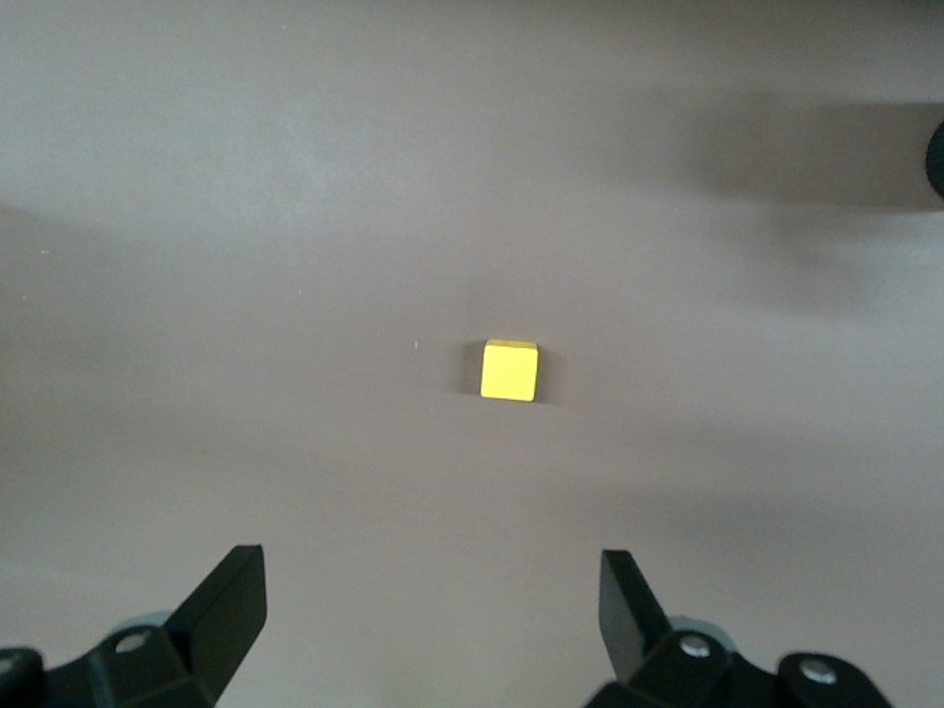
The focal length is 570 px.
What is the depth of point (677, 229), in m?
0.55
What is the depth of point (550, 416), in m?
0.59
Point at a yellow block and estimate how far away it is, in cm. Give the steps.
Pixel: (509, 365)
Opposite edges: (507, 399), (512, 340)
Size in the image = √((512 − 507)² + (399 − 340)²) = 59 px
Physical size ≈ 5.5 cm
Distance from the camera = focal length × physical size ÷ size in the image = 570 × 5.5 ÷ 59 = 53.1 cm
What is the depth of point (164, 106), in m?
0.57
